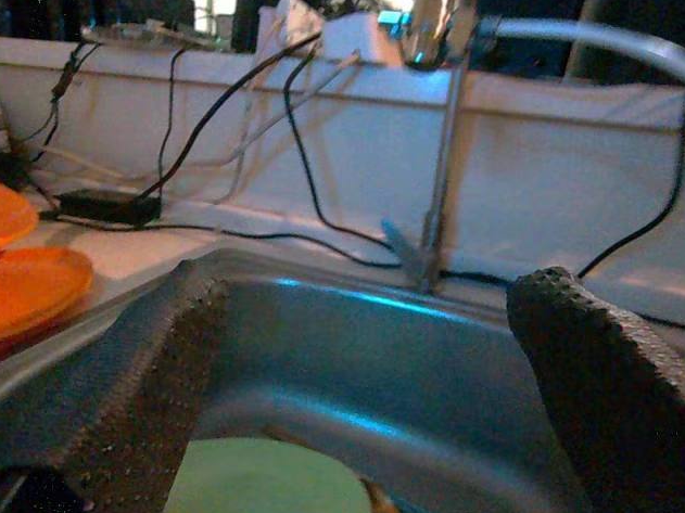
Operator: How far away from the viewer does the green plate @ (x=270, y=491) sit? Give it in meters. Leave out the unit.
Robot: 0.412
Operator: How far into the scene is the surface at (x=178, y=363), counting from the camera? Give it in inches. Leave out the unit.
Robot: 2.9
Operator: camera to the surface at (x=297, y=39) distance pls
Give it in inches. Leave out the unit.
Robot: 20.4
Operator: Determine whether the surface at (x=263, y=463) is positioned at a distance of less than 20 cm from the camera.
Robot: no
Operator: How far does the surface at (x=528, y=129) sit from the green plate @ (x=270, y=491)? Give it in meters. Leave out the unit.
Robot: 0.442
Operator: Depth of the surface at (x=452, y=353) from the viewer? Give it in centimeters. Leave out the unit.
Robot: 46.2
